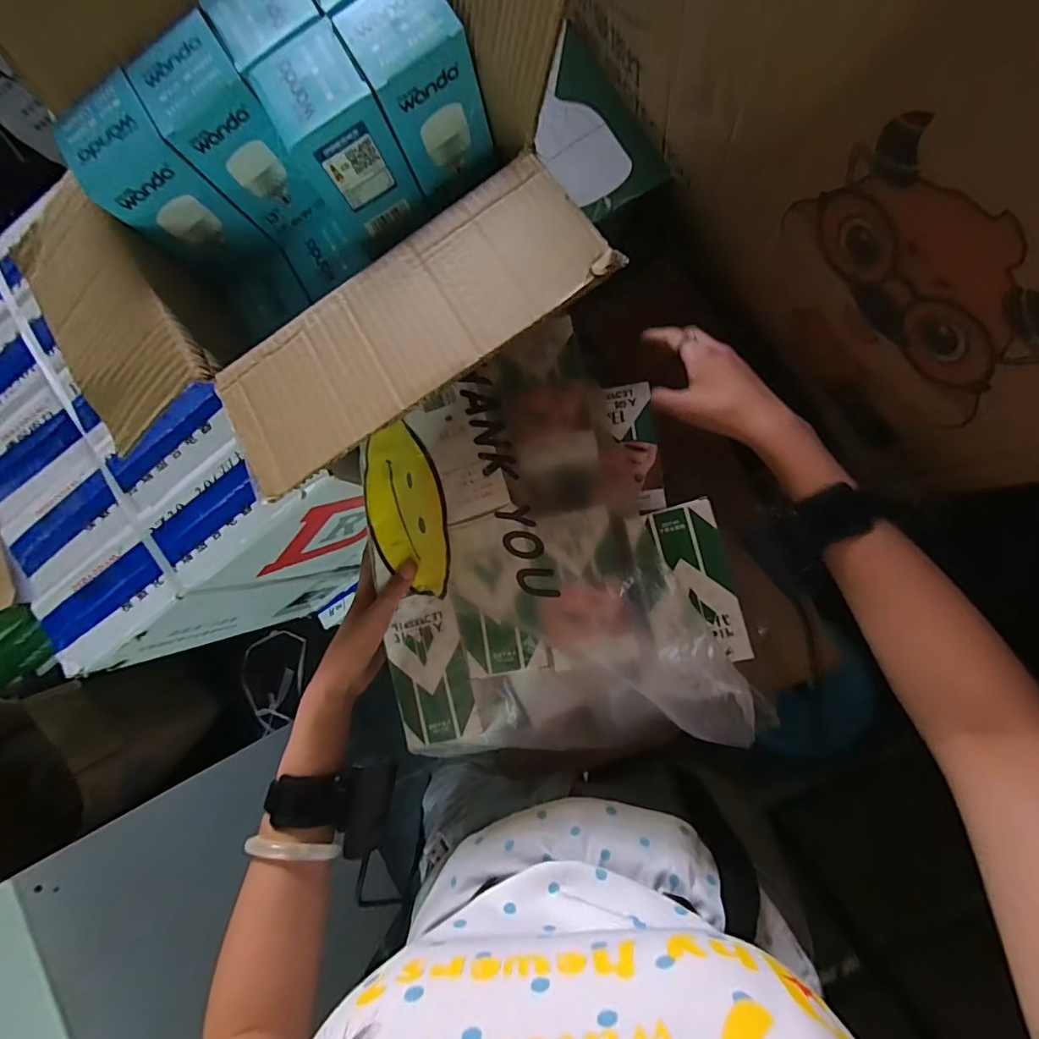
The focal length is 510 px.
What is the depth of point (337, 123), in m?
0.374
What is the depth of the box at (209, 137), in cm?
42.8
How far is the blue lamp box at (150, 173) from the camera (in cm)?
43.4
